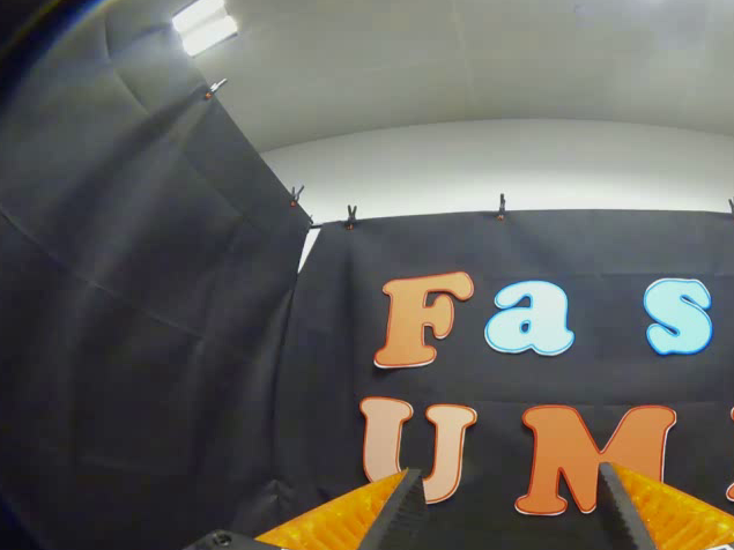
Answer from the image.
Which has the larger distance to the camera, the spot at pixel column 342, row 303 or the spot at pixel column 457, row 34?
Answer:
The spot at pixel column 457, row 34.
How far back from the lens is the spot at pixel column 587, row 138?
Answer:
About 6.3 feet.
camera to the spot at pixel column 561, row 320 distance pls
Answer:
About 2.7 feet.
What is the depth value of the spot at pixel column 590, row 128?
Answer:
About 6.4 feet.
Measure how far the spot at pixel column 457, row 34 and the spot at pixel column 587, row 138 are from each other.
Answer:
About 3.8 feet.
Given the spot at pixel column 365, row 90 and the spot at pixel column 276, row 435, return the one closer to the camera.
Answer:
The spot at pixel column 276, row 435.
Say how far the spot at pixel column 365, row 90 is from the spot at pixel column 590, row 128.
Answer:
About 5.3 feet.
